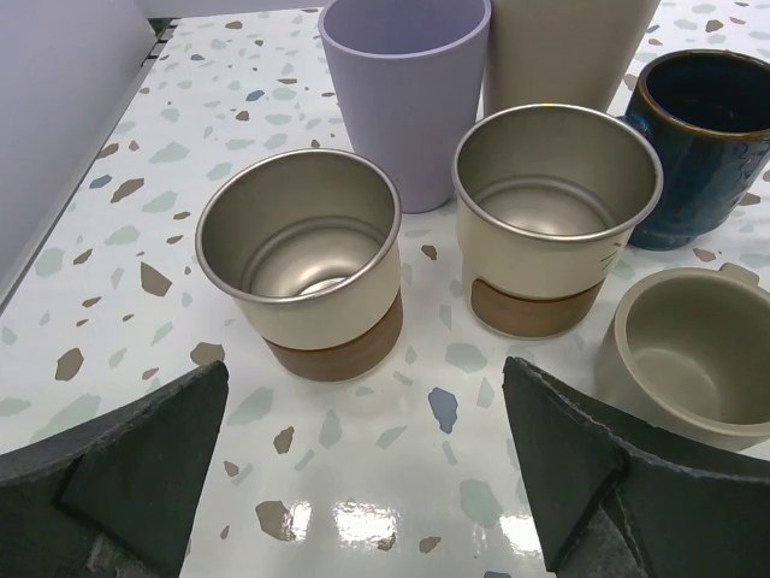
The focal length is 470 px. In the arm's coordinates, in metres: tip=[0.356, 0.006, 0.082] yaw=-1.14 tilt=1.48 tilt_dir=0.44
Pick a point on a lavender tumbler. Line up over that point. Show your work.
Lavender tumbler: pixel (404, 59)
Spot straight below the gripper: (392, 445)
Gap right in the picture: about 0.018 m
Gap up in the picture: about 0.119 m
Picture right, in the arm's axes = (cos(yaw), sin(yaw)) = (cos(-1.14), sin(-1.14)) = (0.418, -0.909)
Picture up, in the arm's axes = (-sin(yaw), cos(yaw)) = (0.909, 0.418)
Move = gap right * picture right + gap up * picture up = 0.018 * (0.418, -0.909) + 0.119 * (0.909, 0.418) = (0.116, 0.033) m
New position = tip + move = (0.356, 0.006) + (0.116, 0.033) = (0.472, 0.039) m
Length of the move = sqrt(0.116^2 + 0.033^2) = 0.121 m
Lined up to begin with (within 0.02 m)? 0.121 >= 0.02, so no
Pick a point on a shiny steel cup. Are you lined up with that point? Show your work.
Shiny steel cup: pixel (295, 237)
Spot straight below the gripper: (392, 445)
Gap right in the picture: about -0.042 m
Gap up in the picture: about 0.089 m
Picture right, in the arm's axes = (cos(yaw), sin(yaw)) = (cos(-1.14), sin(-1.14)) = (0.418, -0.909)
Picture up, in the arm's axes = (-sin(yaw), cos(yaw)) = (0.909, 0.418)
Move = gap right * picture right + gap up * picture up = -0.042 * (0.418, -0.909) + 0.089 * (0.909, 0.418) = (0.063, 0.075) m
New position = tip + move = (0.356, 0.006) + (0.063, 0.075) = (0.419, 0.081) m
Length of the move = sqrt(0.063^2 + 0.075^2) = 0.098 m
Lined up (within 0.02 m)? 0.098 >= 0.02, so no
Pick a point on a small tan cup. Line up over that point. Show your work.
Small tan cup: pixel (682, 360)
Spot straight below the gripper: (392, 445)
Gap right in the picture: about 0.130 m
Gap up in the picture: about 0.027 m
Picture right, in the arm's axes = (cos(yaw), sin(yaw)) = (cos(-1.14), sin(-1.14)) = (0.418, -0.909)
Picture up, in the arm's axes = (-sin(yaw), cos(yaw)) = (0.909, 0.418)
Move = gap right * picture right + gap up * picture up = 0.130 * (0.418, -0.909) + 0.027 * (0.909, 0.418) = (0.079, -0.107) m
New position = tip + move = (0.356, 0.006) + (0.079, -0.107) = (0.435, -0.101) m
Length of the move = sqrt(0.079^2 + (-0.107)^2) = 0.133 m
Lined up to begin with (within 0.02 m)? 0.133 >= 0.02, so no
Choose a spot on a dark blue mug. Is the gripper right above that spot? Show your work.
Dark blue mug: pixel (699, 105)
Spot straight below the gripper: (392, 445)
Gap right in the picture: about 0.159 m
Gap up in the picture: about 0.138 m
Picture right, in the arm's axes = (cos(yaw), sin(yaw)) = (cos(-1.14), sin(-1.14)) = (0.418, -0.909)
Picture up, in the arm's axes = (-sin(yaw), cos(yaw)) = (0.909, 0.418)
Move = gap right * picture right + gap up * picture up = 0.159 * (0.418, -0.909) + 0.138 * (0.909, 0.418) = (0.192, -0.087) m
New position = tip + move = (0.356, 0.006) + (0.192, -0.087) = (0.548, -0.081) m
Length of the move = sqrt(0.192^2 + (-0.087)^2) = 0.211 m
Lined up (within 0.02 m)? 0.211 >= 0.02, so no
